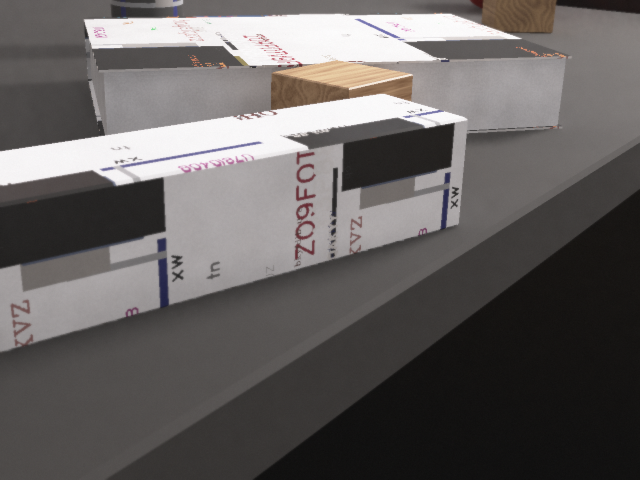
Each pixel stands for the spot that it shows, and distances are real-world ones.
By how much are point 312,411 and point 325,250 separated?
5.5 centimetres

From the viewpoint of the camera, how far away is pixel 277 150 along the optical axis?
0.248 m

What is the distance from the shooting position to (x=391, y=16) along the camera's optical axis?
525mm

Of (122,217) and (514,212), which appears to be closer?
(122,217)

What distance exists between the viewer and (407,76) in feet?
1.129

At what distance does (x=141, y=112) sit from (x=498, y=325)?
0.802 meters

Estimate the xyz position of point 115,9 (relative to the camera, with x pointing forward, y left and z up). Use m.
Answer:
(0.572, 0.131, 0.147)

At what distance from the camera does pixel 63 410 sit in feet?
0.633

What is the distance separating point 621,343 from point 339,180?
0.829 metres

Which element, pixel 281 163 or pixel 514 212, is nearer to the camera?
pixel 281 163

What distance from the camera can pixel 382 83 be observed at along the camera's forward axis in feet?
1.094

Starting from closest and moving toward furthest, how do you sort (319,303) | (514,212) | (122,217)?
(122,217) < (319,303) < (514,212)

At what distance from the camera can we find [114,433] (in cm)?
18.5

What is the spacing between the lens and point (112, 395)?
199mm

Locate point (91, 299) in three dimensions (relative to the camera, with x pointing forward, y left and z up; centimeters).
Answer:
(22.5, 5.7, -1.5)

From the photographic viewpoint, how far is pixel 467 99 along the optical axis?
411 millimetres

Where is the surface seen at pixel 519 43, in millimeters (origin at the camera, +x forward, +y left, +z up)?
(446, -100, 98)

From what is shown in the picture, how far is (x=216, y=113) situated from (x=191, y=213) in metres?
0.154

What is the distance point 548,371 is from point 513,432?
0.350 feet

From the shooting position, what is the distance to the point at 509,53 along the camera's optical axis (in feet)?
1.375

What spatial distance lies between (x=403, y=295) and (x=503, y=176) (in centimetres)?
11.6

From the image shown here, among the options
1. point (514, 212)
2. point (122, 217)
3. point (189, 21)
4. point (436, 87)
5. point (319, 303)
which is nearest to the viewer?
point (122, 217)
